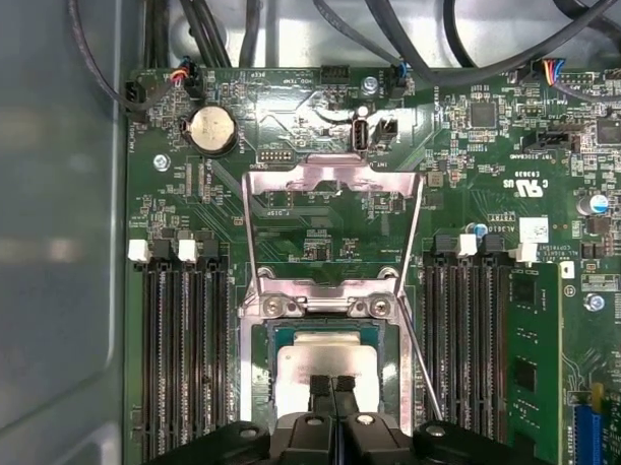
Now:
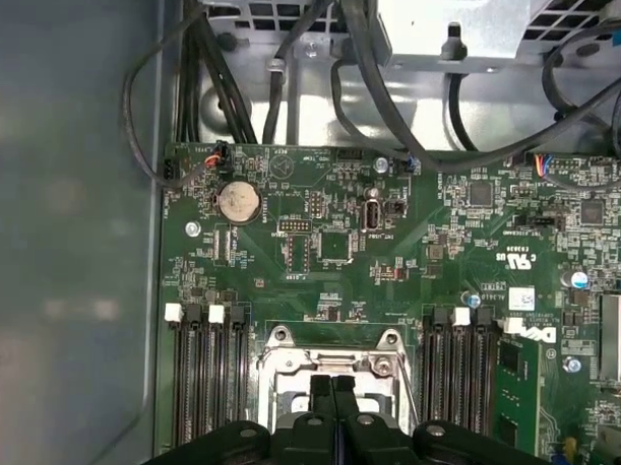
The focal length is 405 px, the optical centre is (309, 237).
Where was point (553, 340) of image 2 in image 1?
[571, 276]
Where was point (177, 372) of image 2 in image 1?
[146, 321]
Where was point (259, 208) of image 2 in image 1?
[235, 136]
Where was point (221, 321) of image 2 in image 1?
[193, 259]
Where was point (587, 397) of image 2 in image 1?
[613, 339]
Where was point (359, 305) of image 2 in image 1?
[351, 241]
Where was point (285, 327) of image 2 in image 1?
[268, 269]
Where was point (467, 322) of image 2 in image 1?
[473, 251]
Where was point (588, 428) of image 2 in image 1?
[615, 375]
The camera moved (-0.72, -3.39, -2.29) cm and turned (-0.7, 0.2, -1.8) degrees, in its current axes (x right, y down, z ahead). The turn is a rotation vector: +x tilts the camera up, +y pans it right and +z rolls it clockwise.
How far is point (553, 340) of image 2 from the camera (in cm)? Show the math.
Match in image 1: (571, 276)
Lens distortion: small
Corrected for the turn = (571, 276) rotated by (0.7, -0.2, 1.8) degrees = (567, 279)
Parallax in y = 279 - 340 = -61 px
Pixels from centre = 279 - 237 = 42 px
Depth = (focal length * move down - pixels from centre * move ahead) / parallax = (405 * (-3.39) - 42 * (-2.29)) / (-61) = (-1372.95 - (-96.18)) / (-61) = -1276.77 / (-61) = 20.9 cm
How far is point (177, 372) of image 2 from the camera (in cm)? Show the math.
Match in image 1: (146, 321)
Lens distortion: small
Corrected for the turn = (146, 321) rotated by (0.7, -0.2, 1.8) degrees = (142, 311)
Parallax in y = 311 - 372 = -61 px
Pixels from centre = 311 - 237 = 74 px
Depth = (focal length * move down - pixels from centre * move ahead) / parallax = (405 * (-3.39) - 74 * (-2.29)) / (-61) = (-1372.95 - (-169.46)) / (-61) = -1203.49 / (-61) = 19.7 cm
